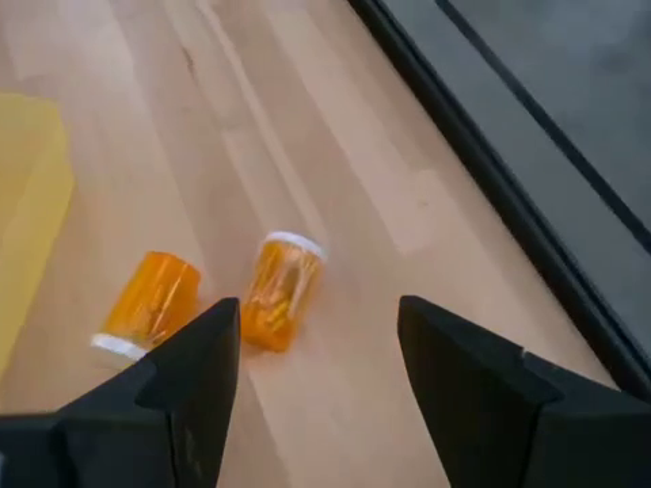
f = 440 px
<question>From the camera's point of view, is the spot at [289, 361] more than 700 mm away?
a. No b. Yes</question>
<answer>a.</answer>
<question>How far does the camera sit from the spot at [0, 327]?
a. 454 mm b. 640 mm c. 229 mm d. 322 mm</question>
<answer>c.</answer>
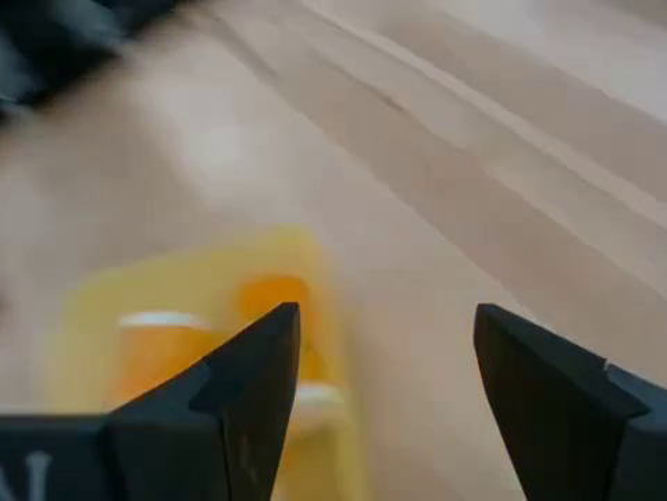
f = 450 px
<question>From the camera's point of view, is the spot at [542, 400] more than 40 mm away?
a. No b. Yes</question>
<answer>b.</answer>
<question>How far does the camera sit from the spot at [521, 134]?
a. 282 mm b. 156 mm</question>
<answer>a.</answer>
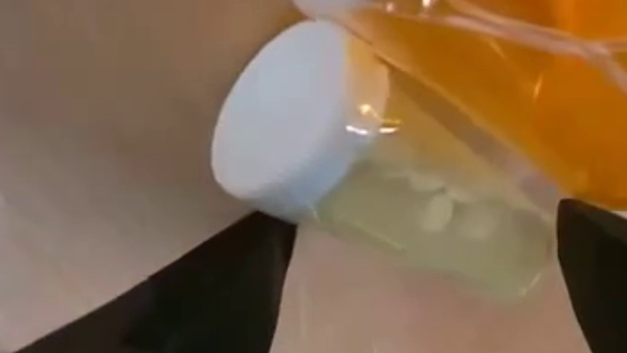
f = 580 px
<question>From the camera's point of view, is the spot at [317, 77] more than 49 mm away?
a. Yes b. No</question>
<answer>a.</answer>
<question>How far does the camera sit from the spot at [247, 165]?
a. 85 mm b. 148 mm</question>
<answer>a.</answer>
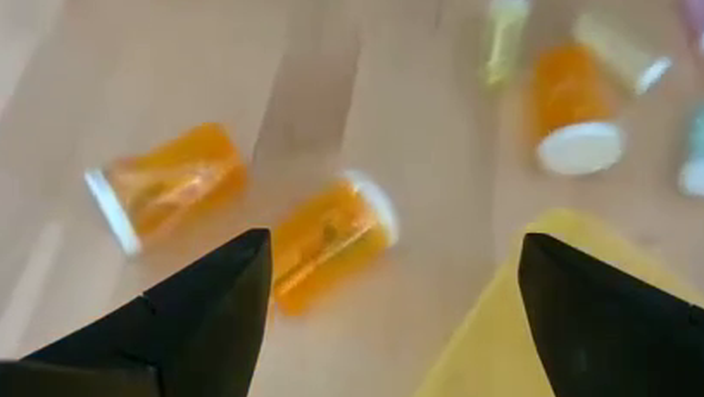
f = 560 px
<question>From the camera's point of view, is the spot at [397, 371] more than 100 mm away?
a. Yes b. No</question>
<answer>a.</answer>
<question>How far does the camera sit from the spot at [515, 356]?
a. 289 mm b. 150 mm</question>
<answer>a.</answer>
